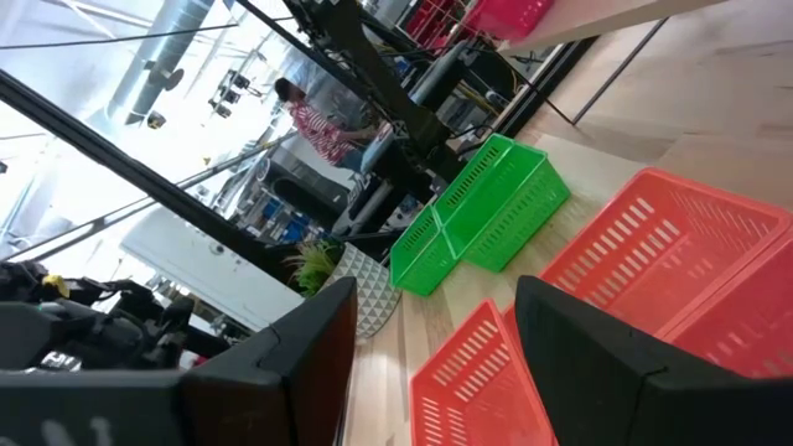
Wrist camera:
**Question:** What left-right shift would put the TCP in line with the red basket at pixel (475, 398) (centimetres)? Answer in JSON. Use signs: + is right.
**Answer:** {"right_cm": 5.8}

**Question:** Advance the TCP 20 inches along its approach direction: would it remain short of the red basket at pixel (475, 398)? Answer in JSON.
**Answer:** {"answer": false}

